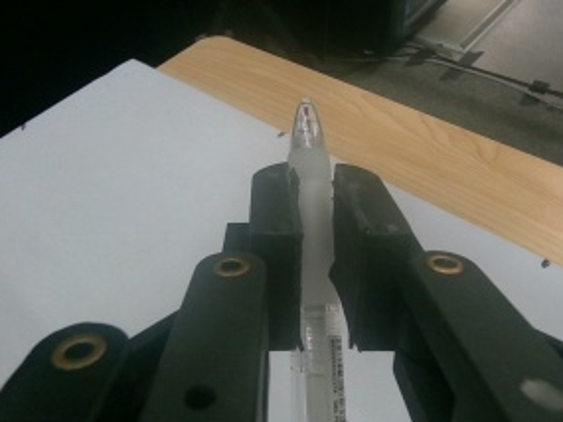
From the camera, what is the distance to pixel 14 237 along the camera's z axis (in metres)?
0.300

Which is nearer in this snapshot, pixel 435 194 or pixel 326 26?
pixel 435 194

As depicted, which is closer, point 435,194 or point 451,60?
point 435,194

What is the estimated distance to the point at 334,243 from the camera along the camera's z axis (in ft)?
0.308

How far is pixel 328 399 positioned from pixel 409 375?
0.018 meters

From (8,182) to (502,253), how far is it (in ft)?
1.177

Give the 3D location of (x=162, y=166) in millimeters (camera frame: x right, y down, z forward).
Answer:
(-91, -34, 331)

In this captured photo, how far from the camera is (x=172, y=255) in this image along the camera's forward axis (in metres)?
0.278

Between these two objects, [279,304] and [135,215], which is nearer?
[279,304]

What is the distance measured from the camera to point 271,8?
49.99 inches

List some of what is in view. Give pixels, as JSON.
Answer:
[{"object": "clear pen", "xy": [315, 213]}]

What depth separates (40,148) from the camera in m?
0.359

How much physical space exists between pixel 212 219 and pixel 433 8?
66.97 inches

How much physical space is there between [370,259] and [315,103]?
33.0 centimetres

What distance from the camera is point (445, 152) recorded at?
13.28 inches

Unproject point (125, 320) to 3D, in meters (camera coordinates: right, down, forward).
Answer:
(-0.091, 0.064, 0.252)

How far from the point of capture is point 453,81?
4.870ft

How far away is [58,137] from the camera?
1.202 feet
